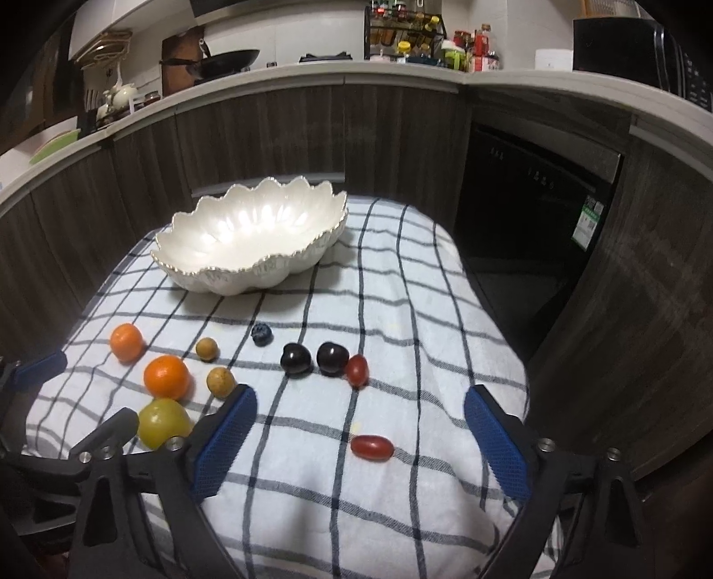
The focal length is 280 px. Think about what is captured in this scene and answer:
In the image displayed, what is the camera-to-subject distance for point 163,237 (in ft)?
1.042

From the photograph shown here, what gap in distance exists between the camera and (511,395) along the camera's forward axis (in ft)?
0.672

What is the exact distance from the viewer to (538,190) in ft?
1.427

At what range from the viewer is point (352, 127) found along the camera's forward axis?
72.8 cm

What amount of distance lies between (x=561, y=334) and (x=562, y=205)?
0.761 ft

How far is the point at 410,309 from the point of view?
27.5cm

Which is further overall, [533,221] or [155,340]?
[533,221]

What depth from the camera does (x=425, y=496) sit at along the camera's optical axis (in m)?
0.140

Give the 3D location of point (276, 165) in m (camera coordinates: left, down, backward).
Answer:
(0.280, -0.475, -0.801)

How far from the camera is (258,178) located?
82.9cm

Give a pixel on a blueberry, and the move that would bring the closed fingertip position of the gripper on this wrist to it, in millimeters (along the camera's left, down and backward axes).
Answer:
(262, 334), offset (97, -10, -126)

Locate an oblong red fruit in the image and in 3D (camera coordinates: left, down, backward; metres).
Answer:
[372, 446], at (-0.008, 0.096, -0.173)

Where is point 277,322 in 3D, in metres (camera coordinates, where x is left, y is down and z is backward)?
(0.088, 0.016, -0.283)

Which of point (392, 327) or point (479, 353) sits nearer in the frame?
point (479, 353)

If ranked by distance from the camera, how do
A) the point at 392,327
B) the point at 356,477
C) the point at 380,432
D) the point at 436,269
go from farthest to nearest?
1. the point at 436,269
2. the point at 392,327
3. the point at 380,432
4. the point at 356,477

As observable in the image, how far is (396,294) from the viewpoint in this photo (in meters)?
0.304

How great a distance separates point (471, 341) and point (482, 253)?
23.25 inches

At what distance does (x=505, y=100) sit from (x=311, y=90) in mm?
553

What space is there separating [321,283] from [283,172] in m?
0.686
